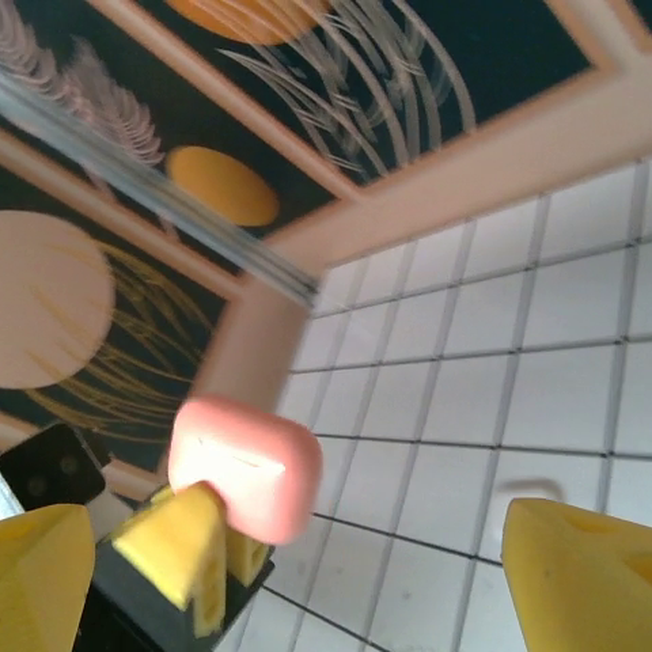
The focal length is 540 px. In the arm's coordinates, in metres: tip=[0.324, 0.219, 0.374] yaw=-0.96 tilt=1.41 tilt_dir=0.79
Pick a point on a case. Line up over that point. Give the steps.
Case: at (243, 469)
Going straight down, the gripper lands: right of the picture
Offset right in the picture ≈ -0.062 m
Offset up in the picture ≈ 0.060 m
Picture right, in the arm's axes = (cos(yaw), sin(yaw)) = (cos(-0.96), sin(-0.96)) = (0.574, -0.819)
Picture up, in the arm's axes = (-sin(yaw), cos(yaw)) = (0.819, 0.574)
Move = offset right * picture right + offset up * picture up = -0.062 * (0.574, -0.819) + 0.060 * (0.819, 0.574) = (0.014, 0.085) m
Target = tip + move = (0.324, 0.219) + (0.014, 0.085) = (0.338, 0.304) m
Length of the move = sqrt(0.014^2 + 0.085^2) = 0.086 m
Already lined up (within 0.02 m)? 0.086 >= 0.02, so no
